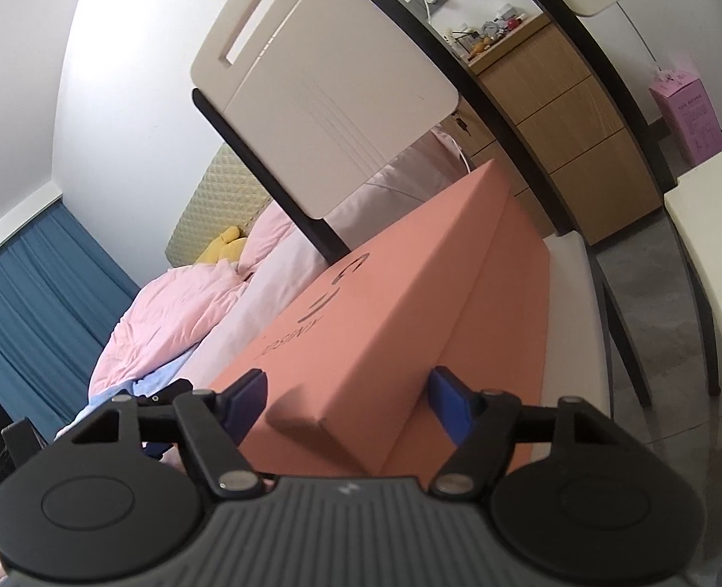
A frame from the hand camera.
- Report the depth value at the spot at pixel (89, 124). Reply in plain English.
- The camera is separated from the spot at pixel (89, 124) by 1762 mm.
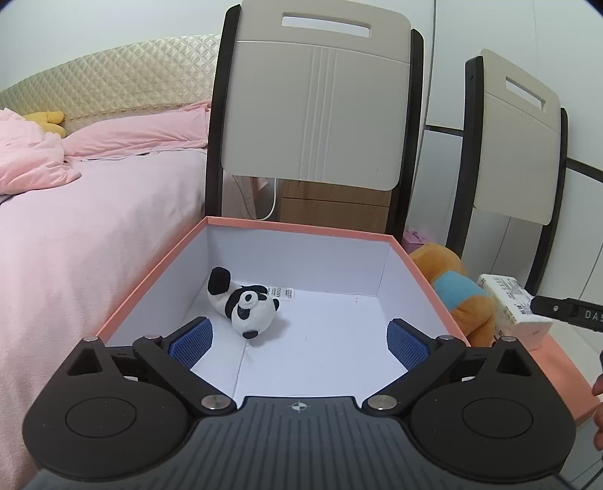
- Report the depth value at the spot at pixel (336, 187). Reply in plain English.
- The camera is separated from the spot at pixel (336, 187) by 902 mm.
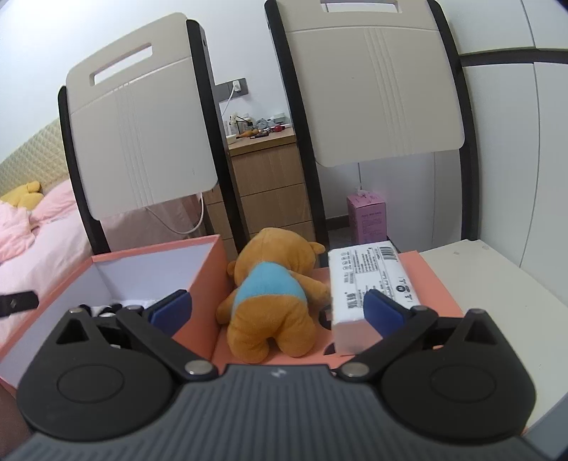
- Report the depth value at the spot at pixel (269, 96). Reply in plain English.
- The camera is separated from the spot at pixel (269, 96) by 1149 mm.
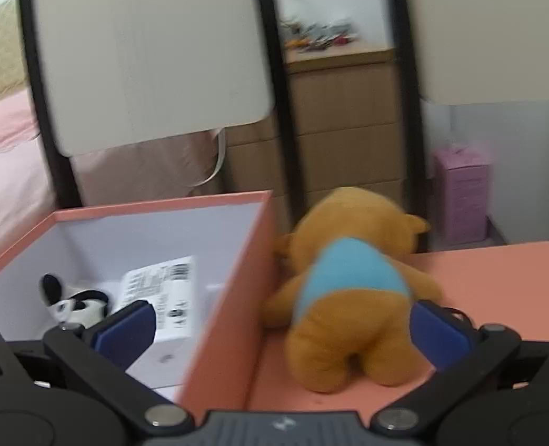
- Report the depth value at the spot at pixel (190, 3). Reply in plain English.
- The camera is separated from the spot at pixel (190, 3) by 366 mm.
